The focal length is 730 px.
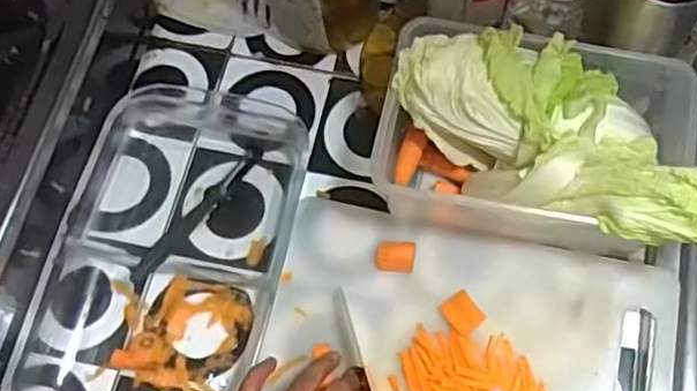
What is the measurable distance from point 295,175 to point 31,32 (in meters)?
0.224

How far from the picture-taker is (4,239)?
1.719 ft

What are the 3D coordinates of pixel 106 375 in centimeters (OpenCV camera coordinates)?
(-18.4, 13.8, 59.3)

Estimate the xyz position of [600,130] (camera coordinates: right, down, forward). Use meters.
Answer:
(0.195, -0.050, 0.549)

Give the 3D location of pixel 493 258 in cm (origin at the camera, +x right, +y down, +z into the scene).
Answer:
(12.2, 5.2, 60.3)

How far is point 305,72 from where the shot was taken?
2.234 ft

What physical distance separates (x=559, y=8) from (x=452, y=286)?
0.887ft

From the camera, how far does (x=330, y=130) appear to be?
2.160ft

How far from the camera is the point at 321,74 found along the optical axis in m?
0.680

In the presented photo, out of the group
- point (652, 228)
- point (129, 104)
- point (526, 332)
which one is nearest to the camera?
point (652, 228)

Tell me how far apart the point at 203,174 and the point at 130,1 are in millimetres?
162

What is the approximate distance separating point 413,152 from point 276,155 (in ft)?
0.407

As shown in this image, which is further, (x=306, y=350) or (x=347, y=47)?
(x=347, y=47)

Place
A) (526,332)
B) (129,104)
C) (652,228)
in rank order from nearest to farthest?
(652,228) < (526,332) < (129,104)

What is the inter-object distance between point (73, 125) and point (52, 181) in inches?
1.84

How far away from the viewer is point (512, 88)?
529 mm

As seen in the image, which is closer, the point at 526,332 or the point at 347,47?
the point at 526,332

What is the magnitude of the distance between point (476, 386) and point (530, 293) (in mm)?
85

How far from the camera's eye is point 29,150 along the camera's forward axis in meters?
0.546

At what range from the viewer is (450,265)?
0.603m

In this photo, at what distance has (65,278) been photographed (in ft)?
2.000

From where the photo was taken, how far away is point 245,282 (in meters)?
0.611

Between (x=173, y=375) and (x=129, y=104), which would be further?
(x=129, y=104)
